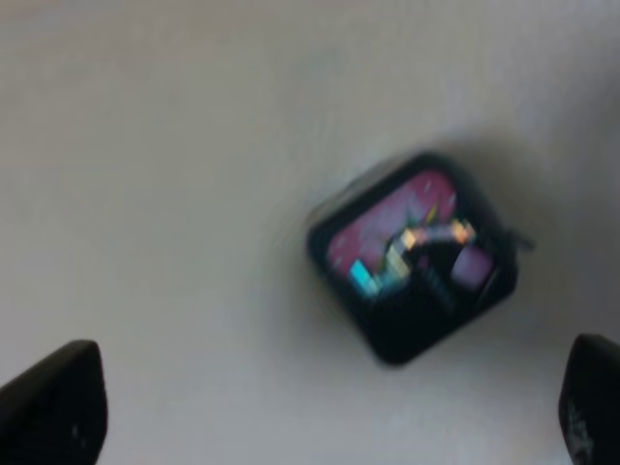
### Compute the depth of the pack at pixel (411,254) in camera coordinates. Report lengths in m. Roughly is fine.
~0.15 m

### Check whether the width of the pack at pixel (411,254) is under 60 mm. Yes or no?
Yes

